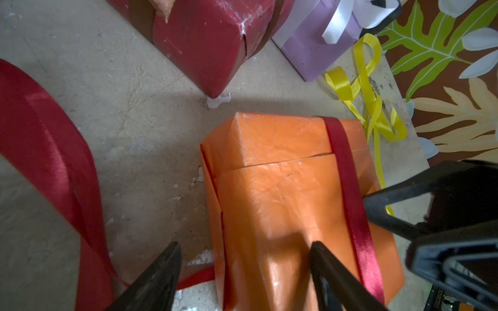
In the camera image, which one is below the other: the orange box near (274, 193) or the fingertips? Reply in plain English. The fingertips appear below the orange box near (274, 193) in the camera image.
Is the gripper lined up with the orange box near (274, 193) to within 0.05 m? yes
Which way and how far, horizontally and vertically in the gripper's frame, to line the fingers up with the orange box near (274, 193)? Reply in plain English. Move the gripper 0.014 m right and 0.029 m up.
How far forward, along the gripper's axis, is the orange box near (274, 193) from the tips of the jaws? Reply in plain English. 0.011 m ahead.
